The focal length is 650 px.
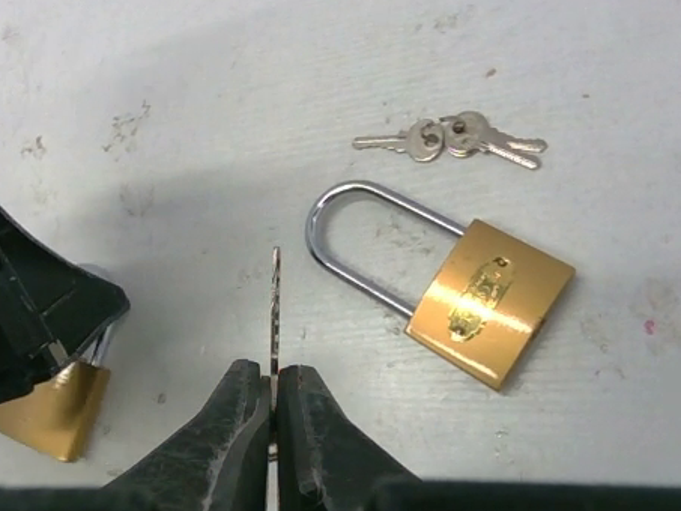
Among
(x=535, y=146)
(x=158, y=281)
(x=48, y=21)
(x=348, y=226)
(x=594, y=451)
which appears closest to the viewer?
(x=594, y=451)

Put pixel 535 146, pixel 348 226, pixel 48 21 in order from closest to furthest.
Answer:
pixel 535 146 → pixel 348 226 → pixel 48 21

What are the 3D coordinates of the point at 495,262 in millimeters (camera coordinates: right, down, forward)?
(61, 3, 268)

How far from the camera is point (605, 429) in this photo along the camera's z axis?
25.3 centimetres

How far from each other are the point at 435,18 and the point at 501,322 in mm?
155

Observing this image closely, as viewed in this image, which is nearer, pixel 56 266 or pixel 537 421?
pixel 537 421

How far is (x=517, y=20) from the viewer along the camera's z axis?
1.019 ft

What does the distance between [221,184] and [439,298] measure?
136 millimetres

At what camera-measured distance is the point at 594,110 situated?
0.944 ft

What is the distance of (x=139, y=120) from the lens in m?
0.372

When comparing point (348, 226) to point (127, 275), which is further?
point (127, 275)

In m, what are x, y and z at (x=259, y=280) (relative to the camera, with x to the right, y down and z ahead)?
(-0.040, 0.012, 0.319)

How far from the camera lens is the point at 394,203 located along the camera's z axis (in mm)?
302

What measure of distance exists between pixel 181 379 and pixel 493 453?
15.2cm

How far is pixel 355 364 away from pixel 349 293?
0.108ft

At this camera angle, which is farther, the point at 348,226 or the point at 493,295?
the point at 348,226

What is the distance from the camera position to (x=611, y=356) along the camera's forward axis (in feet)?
0.851

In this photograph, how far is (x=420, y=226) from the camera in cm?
30.0

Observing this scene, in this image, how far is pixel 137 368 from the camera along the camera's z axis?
32.9 cm

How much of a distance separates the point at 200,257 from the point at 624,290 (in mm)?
196

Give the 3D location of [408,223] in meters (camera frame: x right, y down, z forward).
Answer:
(0.030, -0.014, 0.302)

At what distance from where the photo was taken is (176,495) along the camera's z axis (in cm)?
7.1

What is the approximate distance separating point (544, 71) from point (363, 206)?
3.88 inches
